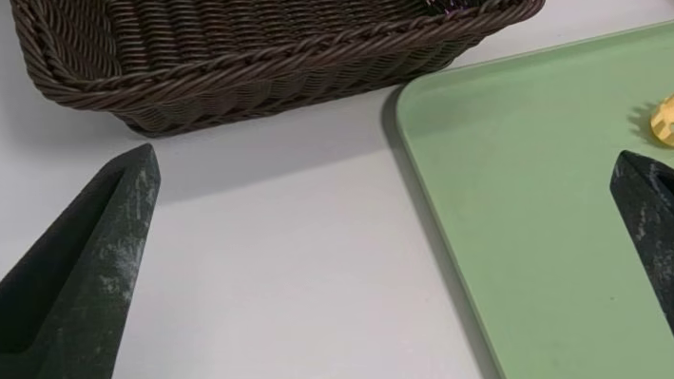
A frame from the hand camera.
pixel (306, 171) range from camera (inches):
15.9
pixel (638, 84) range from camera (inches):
17.6
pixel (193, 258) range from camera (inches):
14.6
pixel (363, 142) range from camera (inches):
16.4
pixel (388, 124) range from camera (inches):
16.7
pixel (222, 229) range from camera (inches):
15.0
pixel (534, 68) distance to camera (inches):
17.7
